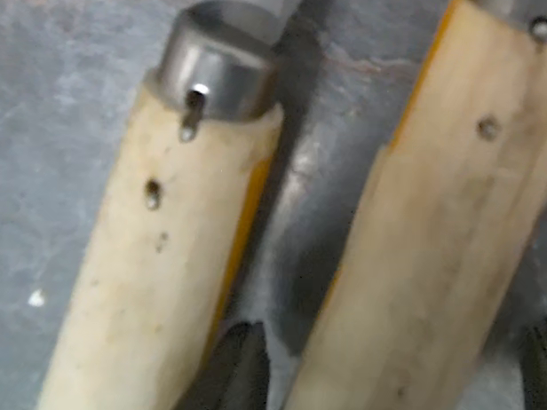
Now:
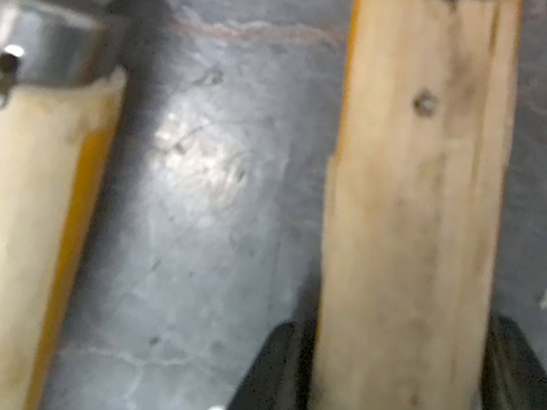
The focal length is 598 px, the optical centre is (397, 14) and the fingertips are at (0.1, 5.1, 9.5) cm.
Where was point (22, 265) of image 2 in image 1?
[197, 280]
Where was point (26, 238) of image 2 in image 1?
[202, 256]
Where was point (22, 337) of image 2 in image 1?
[192, 345]
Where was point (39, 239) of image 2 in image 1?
[212, 257]
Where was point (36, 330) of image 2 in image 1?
[203, 339]
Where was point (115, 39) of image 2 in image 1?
[279, 77]
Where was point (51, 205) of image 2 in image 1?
[223, 227]
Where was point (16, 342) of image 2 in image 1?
[187, 348]
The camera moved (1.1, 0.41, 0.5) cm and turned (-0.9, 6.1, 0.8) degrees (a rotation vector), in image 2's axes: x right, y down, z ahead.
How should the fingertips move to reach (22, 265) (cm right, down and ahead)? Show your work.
In image 1: (197, 280)
Lens distortion: small
With the camera's turn undone = (197, 280) rotated by (0.9, -6.1, -0.8) degrees = (129, 283)
Disparity in x = 129 - 22 = 107 px
Pixels from centre = 129 - 397 = -268 px
Depth = (focal length * move right - pixels from centre * move ahead) / disparity = (598 * 1.1 - (-268) * 0.5) / 107 = (657.8 - (-134)) / 107 = 791.8 / 107 = 7.4 cm
Right of the camera ≈ -4.6 cm
Down from the camera ≈ 2.9 cm
From the fingertips = (right, down, depth) - fingertips = (-4.6, 2.9, 7.4) - (0.1, 5.1, 9.5) = (-4.7, -2.2, -2.1) cm
Between the fingers? no
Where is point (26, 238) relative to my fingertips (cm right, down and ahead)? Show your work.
In image 1: (202, 256)
Lens distortion: small
With the camera's turn undone = (202, 256) rotated by (0.9, -6.1, -0.8) degrees = (134, 258)
Disparity in x = 134 - 26 = 108 px
Pixels from centre = 134 - 397 = -263 px
Depth = (focal length * move right - pixels from centre * move ahead) / disparity = (598 * 1.1 - (-263) * 0.5) / 108 = (657.8 - (-131.5)) / 108 = 789.3 / 108 = 7.3 cm
Right of the camera = (x - centre x) * depth / focal length = (26 - 397) * 7.3 / 598 = -4.5 cm
Down from the camera = (y - centre y) * depth / focal length = (238 - 14) * 7.3 / 598 = 2.7 cm
From the fingertips = (right, down, depth) - fingertips = (-4.5, 2.7, 7.3) - (0.1, 5.1, 9.5) = (-4.6, -2.4, -2.2) cm
Between the fingers? no
